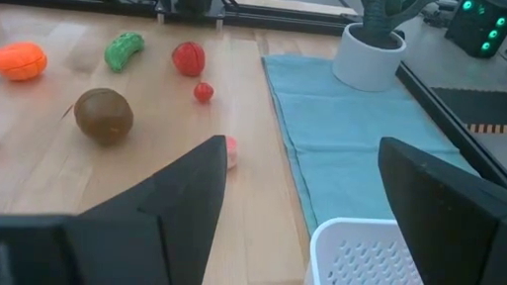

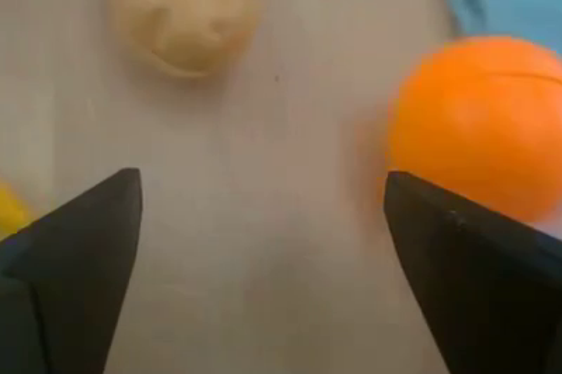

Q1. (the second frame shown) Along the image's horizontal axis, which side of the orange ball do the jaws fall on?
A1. left

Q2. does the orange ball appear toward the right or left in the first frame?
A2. left

